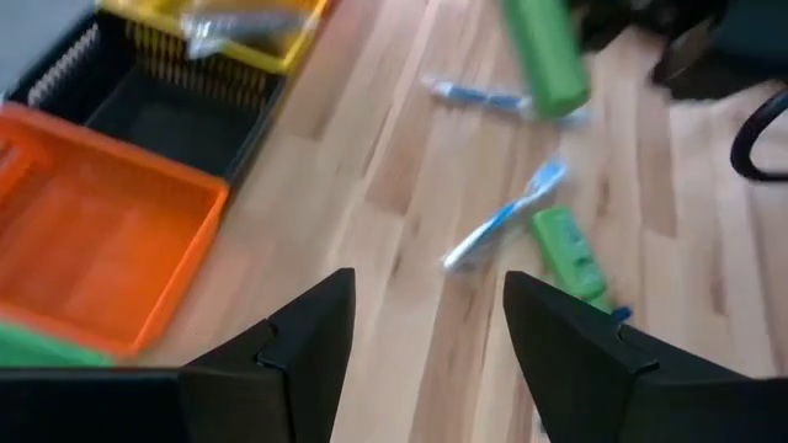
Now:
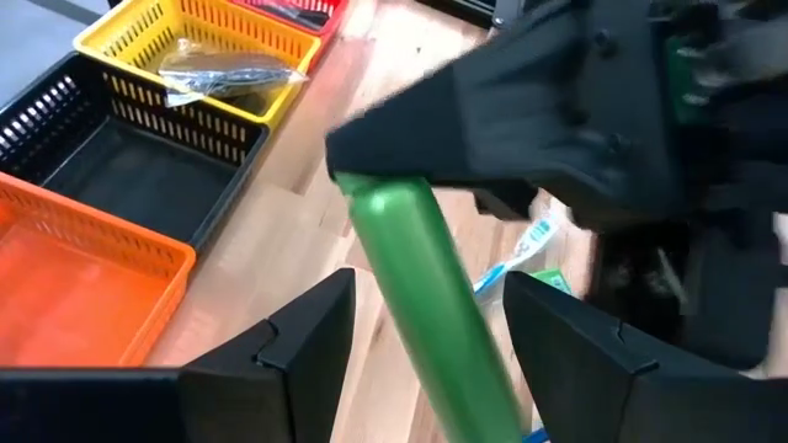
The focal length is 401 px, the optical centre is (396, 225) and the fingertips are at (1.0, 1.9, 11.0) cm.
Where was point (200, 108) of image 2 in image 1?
[220, 58]
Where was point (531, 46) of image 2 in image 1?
out of view
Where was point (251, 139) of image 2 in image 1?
[270, 86]
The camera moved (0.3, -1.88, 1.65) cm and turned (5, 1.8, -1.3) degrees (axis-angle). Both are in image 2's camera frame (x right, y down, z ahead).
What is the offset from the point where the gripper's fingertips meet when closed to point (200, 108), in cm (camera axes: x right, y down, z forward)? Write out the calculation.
Match in image 1: (220, 58)
Lens distortion: small, but there's too little parallax to triangulate reliably
Depth ≈ 29.9 cm
Right of the camera ≈ -14.8 cm
Down from the camera ≈ -8.8 cm
Offset = (right, down, depth) - fingertips = (-14.8, -8.8, 29.9) - (1.0, 1.9, 11.0) = (-15.8, -10.7, 18.9) cm
Would the fingertips close on that exact spot? no
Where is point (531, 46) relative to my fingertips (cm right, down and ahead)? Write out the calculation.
Match in image 1: out of view, so can't triangulate
Depth ≈ 10.0 cm
Right of the camera = (x - centre x) * depth / focal length = (531 - 396) * 10.0 / 401 = 3.4 cm
Down from the camera = (y - centre y) * depth / focal length = (46 - 225) * 10.0 / 401 = -4.5 cm
Offset = (right, down, depth) - fingertips = (3.4, -4.5, 10.0) - (1.0, 1.9, 11.0) = (2.4, -6.4, -1.0) cm
Would the fingertips close on that exact spot? no
